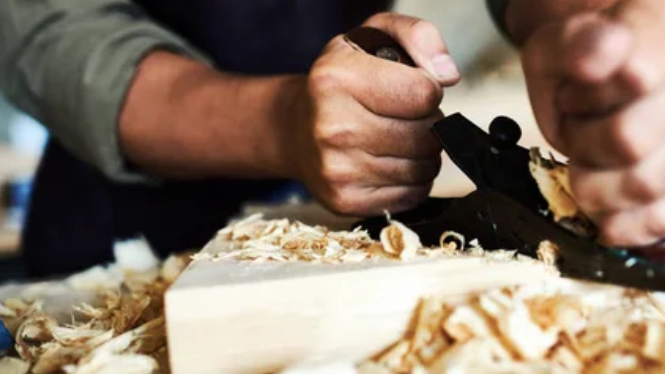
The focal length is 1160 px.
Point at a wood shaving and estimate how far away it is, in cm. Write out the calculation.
Location: (558, 193)
Edges: (533, 149), (585, 235)
Apparent span = √((585 - 533)² + (235 - 149)²) = 100 px
Real span ≈ 6.1 cm
Depth = focal length · real span / apparent span = 1160 · 6.1 / 100 = 70.8 cm
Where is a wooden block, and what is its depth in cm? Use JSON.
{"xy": [388, 297], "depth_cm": 68.7}
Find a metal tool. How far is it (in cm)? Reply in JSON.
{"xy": [530, 215], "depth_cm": 71.5}
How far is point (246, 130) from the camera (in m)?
0.919
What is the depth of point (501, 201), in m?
0.730
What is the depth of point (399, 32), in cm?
79.4
